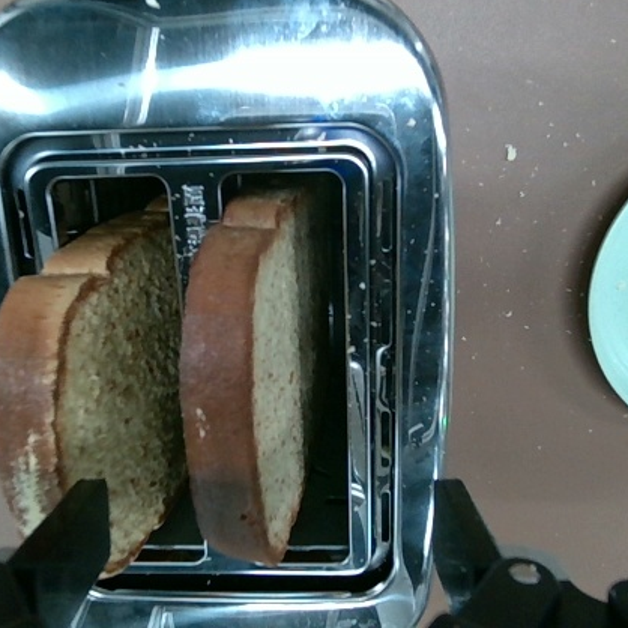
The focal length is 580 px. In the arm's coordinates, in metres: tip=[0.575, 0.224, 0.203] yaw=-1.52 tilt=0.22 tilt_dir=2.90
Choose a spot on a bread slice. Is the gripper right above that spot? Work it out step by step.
Bread slice: pixel (254, 313)
Spot straight below the gripper: (272, 493)
Error right in the image ≈ -0.002 m
Error up in the image ≈ 0.056 m
Image right, in the arm's axes = (cos(yaw), sin(yaw)) = (cos(-1.52), sin(-1.52)) = (0.051, -0.999)
Image up, in the arm's axes = (-sin(yaw), cos(yaw)) = (0.999, 0.051)
Move = error right · image right + error up · image up = -0.002 · (0.051, -0.999) + 0.056 · (0.999, 0.051) = (0.056, 0.005) m
Target = tip + move = (0.575, 0.224) + (0.056, 0.005) = (0.631, 0.229) m
Distance to move = √(0.056² + 0.005²) = 0.056 m
Lined up (within 0.02 m)? 0.056 ≥ 0.02, so no
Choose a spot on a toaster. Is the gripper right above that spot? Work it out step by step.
Toaster: pixel (114, 93)
Spot straight below the gripper: (272, 493)
Error right in the image ≈ -0.045 m
Error up in the image ≈ 0.109 m
Image right, in the arm's axes = (cos(yaw), sin(yaw)) = (cos(-1.52), sin(-1.52)) = (0.051, -0.999)
Image up, in the arm's axes = (-sin(yaw), cos(yaw)) = (0.999, 0.051)
Move = error right · image right + error up · image up = -0.045 · (0.051, -0.999) + 0.109 · (0.999, 0.051) = (0.107, 0.051) m
Target = tip + move = (0.575, 0.224) + (0.107, 0.051) = (0.682, 0.275) m
Distance to move = √(0.107² + 0.051²) = 0.119 m
Lined up (within 0.02 m)? 0.119 ≥ 0.02, so no
